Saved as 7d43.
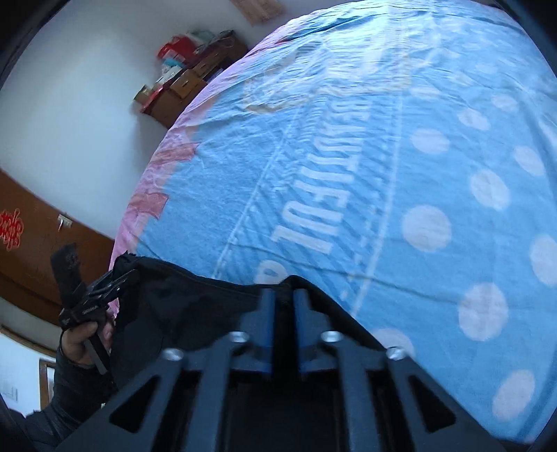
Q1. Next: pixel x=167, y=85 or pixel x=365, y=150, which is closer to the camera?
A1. Pixel x=365, y=150.

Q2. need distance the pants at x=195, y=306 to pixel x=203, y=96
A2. 51.8 cm.

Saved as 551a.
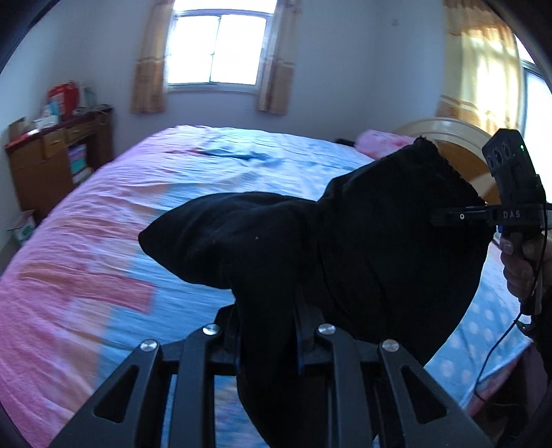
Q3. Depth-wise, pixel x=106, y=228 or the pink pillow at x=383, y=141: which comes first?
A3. Pixel x=106, y=228.

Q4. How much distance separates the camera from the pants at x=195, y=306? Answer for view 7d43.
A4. 15.8 cm.

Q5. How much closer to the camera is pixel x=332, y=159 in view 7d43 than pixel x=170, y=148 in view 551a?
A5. 51.4 cm.

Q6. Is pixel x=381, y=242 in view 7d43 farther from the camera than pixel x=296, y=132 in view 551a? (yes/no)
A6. No.

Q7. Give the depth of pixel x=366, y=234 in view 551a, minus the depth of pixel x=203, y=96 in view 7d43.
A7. -26.8 cm.

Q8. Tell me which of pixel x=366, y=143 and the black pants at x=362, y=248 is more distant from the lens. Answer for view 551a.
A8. Pixel x=366, y=143.

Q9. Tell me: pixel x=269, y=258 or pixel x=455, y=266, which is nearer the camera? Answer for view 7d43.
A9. Pixel x=455, y=266.

